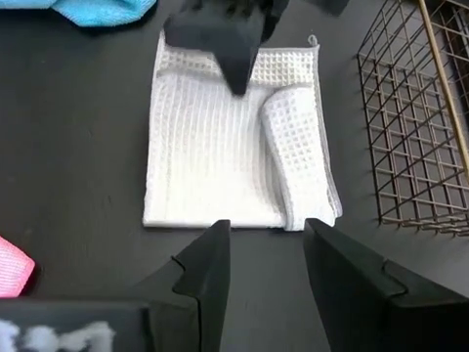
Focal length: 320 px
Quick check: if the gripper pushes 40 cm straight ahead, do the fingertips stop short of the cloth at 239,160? Nope.
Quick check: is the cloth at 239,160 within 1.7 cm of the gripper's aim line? Nope.
